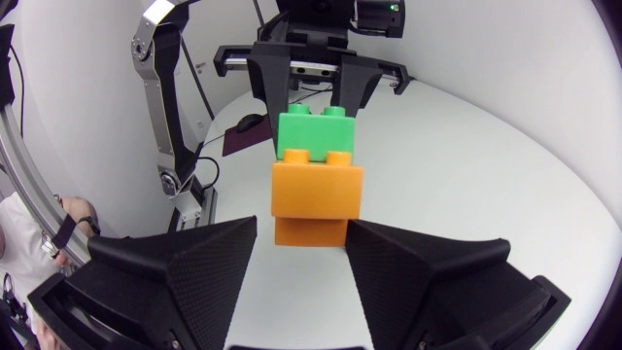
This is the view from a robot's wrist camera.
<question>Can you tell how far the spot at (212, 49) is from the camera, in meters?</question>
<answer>About 2.352 m.</answer>
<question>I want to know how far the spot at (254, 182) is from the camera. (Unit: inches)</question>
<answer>About 21.7 in.</answer>
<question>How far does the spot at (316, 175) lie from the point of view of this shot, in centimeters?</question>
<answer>About 9.9 cm.</answer>
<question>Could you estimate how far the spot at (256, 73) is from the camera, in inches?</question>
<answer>About 6.0 in.</answer>
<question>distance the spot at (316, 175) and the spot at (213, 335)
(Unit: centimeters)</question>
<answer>About 8.6 cm.</answer>
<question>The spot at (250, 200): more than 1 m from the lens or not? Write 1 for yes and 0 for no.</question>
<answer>0</answer>
